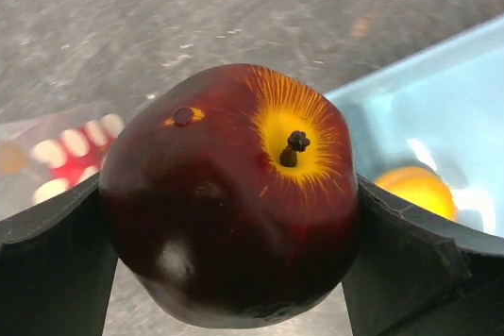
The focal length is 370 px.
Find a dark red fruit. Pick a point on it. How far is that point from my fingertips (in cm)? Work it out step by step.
Where the fingertips would meet: at (226, 165), depth ≈ 14.9 cm
Dark red fruit: at (231, 198), depth ≈ 8.8 cm
Ahead = object depth − fingertip depth = 8.8 − 14.9 = -6.1 cm
Right of the fingertips ≈ 0.2 cm
Down from the fingertips ≈ 0.1 cm
Total distance = √(ahead² + right² + down²) = √((-6.1)² + 0.2² + 0.1²) = 6.1 cm
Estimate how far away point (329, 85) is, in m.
0.366
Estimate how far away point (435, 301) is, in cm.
6.9
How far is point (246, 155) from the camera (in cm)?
9.4
